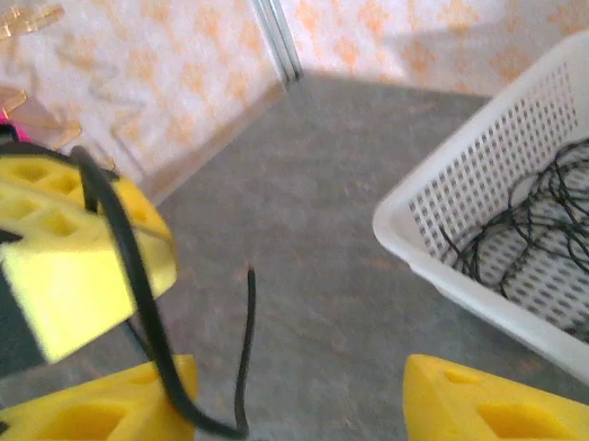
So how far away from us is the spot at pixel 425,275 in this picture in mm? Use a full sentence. The depth of the spot at pixel 425,275 is 312mm.
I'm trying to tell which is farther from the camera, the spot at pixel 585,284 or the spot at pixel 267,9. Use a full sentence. Between the spot at pixel 585,284 and the spot at pixel 267,9, the more distant from the lens is the spot at pixel 267,9.
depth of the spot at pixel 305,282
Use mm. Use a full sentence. The image puts the spot at pixel 305,282 at a depth of 477mm.
